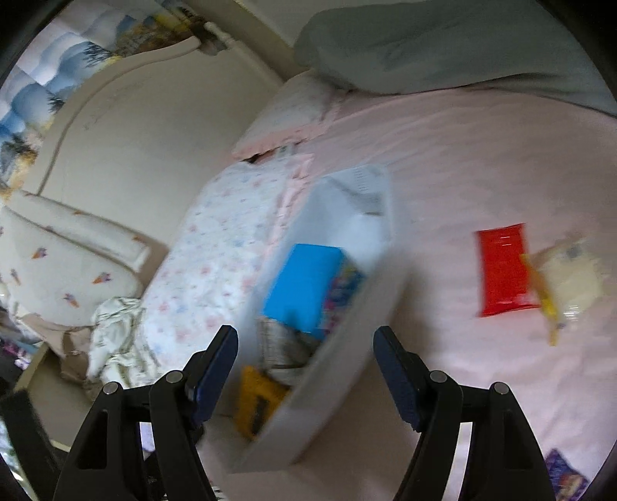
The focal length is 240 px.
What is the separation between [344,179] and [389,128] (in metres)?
0.265

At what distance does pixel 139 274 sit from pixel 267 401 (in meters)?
0.550

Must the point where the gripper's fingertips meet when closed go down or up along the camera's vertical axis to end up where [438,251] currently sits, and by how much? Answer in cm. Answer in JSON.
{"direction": "up", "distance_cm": 5.7}

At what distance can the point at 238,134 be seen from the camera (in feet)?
2.706

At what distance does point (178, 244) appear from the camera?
0.544 meters

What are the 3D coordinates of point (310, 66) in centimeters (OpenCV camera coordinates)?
(1.7, -72.0, 62.1)

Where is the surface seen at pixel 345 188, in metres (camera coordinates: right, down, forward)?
(0.052, -0.104, 0.295)

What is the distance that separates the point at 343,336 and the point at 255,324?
0.423ft

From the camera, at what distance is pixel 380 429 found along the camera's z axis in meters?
0.188

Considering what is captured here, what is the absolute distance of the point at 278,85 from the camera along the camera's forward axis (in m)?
0.957

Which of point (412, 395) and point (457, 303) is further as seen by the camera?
point (457, 303)

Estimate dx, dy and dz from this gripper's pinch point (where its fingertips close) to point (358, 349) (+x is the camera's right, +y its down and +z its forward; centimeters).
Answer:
(4.4, 3.2, 6.1)

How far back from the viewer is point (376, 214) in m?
0.317

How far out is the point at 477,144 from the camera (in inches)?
10.34

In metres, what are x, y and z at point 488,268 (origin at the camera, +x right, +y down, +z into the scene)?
(0.186, 0.000, 0.190)

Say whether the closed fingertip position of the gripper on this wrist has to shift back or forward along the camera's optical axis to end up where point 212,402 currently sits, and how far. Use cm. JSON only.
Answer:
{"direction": "back", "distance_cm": 5.6}

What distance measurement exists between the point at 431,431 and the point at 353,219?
0.319 meters

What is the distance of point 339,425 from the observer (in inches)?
8.47

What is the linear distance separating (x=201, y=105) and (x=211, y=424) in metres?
0.978

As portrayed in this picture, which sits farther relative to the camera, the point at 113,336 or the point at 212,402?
the point at 113,336

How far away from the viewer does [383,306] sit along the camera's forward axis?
0.199m

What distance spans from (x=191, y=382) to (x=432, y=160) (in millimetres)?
399

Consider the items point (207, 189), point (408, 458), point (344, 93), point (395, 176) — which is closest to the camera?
point (408, 458)

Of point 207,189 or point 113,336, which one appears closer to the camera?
point 113,336

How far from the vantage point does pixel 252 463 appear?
0.510 ft

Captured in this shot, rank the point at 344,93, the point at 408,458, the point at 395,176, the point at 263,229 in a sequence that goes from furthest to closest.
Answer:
the point at 344,93
the point at 263,229
the point at 395,176
the point at 408,458

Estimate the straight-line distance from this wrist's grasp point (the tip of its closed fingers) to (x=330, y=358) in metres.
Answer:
0.056
